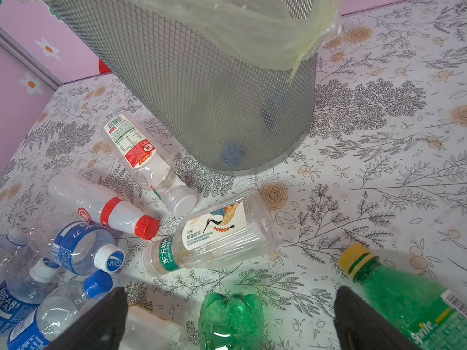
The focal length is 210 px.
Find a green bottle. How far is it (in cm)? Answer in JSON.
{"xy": [229, 329], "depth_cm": 18.7}
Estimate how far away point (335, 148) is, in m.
0.284
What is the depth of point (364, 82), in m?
0.314
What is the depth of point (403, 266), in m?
0.207
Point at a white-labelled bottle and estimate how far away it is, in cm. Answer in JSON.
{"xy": [216, 233], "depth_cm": 21.7}
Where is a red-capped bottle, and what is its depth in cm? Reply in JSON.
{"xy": [107, 207], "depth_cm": 31.4}
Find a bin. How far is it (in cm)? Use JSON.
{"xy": [209, 92], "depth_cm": 18.0}
